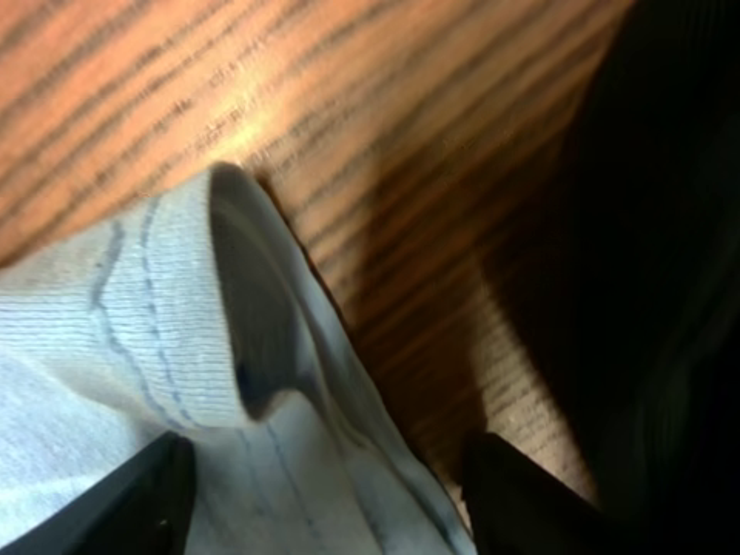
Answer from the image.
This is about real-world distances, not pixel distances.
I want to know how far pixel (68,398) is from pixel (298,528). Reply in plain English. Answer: About 48 millimetres, straight-line.
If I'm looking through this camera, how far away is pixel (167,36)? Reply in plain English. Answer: 80 millimetres from the camera.
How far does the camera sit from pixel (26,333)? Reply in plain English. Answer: Roughly 73 millimetres from the viewpoint.
